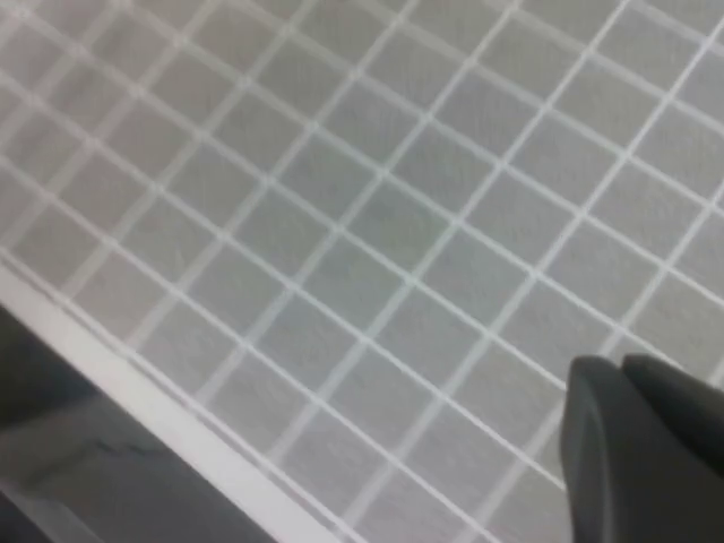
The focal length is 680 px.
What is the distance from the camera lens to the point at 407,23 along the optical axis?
1.248 ft

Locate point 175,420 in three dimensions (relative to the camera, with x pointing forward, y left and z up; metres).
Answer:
(0.345, 0.089, -0.071)

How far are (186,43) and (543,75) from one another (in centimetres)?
19.9

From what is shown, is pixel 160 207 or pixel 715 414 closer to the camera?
pixel 715 414

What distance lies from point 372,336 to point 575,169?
13.6 cm

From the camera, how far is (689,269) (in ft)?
1.11

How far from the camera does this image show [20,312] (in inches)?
14.41

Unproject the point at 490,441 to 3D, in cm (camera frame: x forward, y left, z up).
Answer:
(32.8, -6.6, -7.8)

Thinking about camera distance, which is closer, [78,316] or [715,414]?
[715,414]

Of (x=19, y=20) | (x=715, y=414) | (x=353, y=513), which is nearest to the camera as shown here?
(x=715, y=414)

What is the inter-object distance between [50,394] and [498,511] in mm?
232

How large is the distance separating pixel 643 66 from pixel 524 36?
0.06 m

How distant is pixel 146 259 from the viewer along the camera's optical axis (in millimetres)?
365

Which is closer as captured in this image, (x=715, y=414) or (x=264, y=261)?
(x=715, y=414)

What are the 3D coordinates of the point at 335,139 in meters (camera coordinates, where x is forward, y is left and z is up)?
(0.369, 0.009, 0.076)

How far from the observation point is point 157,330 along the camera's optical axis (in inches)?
14.01

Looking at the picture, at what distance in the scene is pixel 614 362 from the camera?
0.33 meters

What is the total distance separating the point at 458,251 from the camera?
350 millimetres

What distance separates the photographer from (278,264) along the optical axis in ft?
1.17

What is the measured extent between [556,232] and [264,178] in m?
0.15

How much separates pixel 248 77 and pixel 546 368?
224 mm

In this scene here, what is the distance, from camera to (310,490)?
33.2cm

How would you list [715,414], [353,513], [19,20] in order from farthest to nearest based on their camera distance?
[19,20], [353,513], [715,414]
